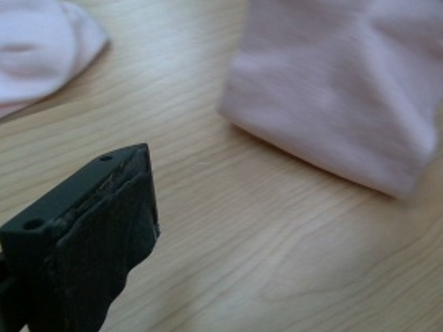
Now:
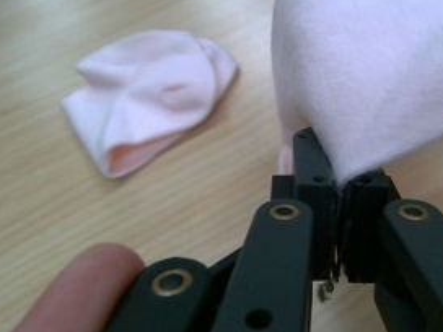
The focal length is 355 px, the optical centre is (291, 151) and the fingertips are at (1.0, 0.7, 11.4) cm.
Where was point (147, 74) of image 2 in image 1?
out of view
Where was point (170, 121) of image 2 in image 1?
[6, 87]
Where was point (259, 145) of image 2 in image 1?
[123, 127]
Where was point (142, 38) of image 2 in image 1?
out of view
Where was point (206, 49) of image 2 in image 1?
[68, 13]
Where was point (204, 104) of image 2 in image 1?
[57, 74]
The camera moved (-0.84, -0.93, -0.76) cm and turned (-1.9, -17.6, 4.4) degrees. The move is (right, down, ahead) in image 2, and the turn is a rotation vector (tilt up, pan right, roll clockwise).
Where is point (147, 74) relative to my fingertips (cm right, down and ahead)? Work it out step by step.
Same point in image 1: out of view, so can't triangulate
Depth by eye ≈ 19.9 cm
Right of the camera = (x − centre x) × depth ÷ focal length = (147 − 291) × 19.9 ÷ 355 = -8.1 cm
Down from the camera = (y − centre y) × depth ÷ focal length = (74 − 151) × 19.9 ÷ 355 = -4.3 cm
Offset = (right, down, depth) − fingertips = (-8.1, -4.3, 19.9) − (1.0, 0.7, 11.4) = (-9.1, -5.0, 8.5) cm
Between the fingers? no
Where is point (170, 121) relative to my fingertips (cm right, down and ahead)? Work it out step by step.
Same point in image 1: (6, 87)
Lens distortion: small, but there's too little parallax to triangulate reliably
Depth by eye ≈ 18.5 cm
Right of the camera = (x − centre x) × depth ÷ focal length = (170 − 291) × 18.5 ÷ 355 = -6.3 cm
Down from the camera = (y − centre y) × depth ÷ focal length = (121 − 151) × 18.5 ÷ 355 = -1.6 cm
Offset = (right, down, depth) − fingertips = (-6.3, -1.6, 18.5) − (1.0, 0.7, 11.4) = (-7.3, -2.3, 7.1) cm
Between the fingers? no
